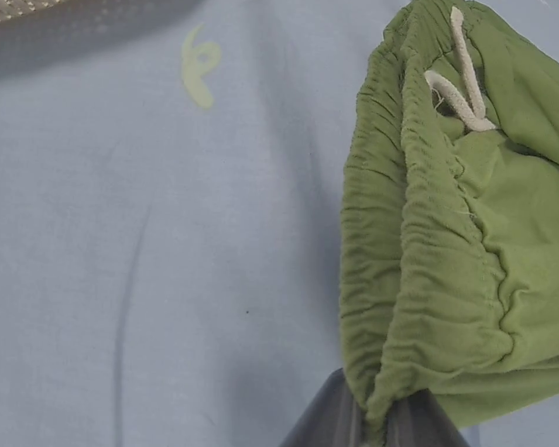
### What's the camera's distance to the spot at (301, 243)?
Its depth is about 12.1 centimetres.

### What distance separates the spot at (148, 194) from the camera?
I'd say 11.9 centimetres.

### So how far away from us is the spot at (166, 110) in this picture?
13.2 centimetres.

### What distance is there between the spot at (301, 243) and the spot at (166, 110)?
Best guess: 8.4 centimetres.

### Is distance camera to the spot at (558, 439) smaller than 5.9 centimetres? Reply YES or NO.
NO

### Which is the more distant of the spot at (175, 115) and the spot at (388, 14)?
The spot at (388, 14) is farther.

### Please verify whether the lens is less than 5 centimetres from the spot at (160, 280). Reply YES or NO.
NO

